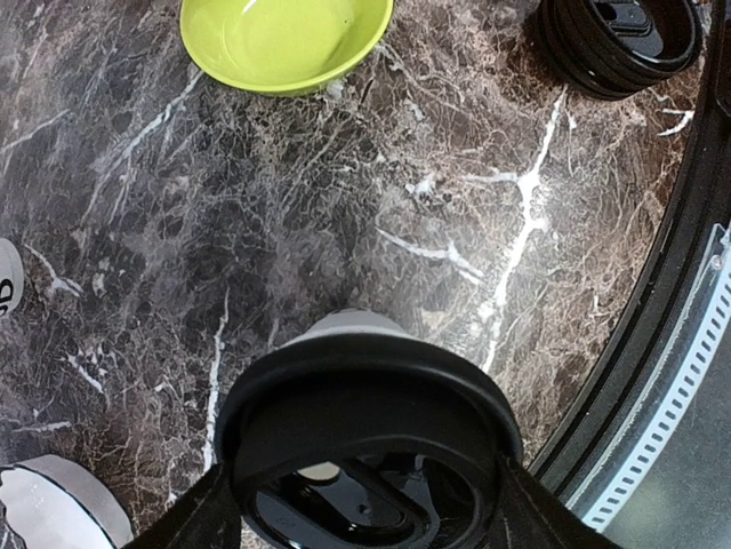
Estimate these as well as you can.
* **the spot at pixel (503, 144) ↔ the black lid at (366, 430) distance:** 0.207 m.
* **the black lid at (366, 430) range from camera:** 0.074 m.
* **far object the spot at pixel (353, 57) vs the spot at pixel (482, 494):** The spot at pixel (353, 57).
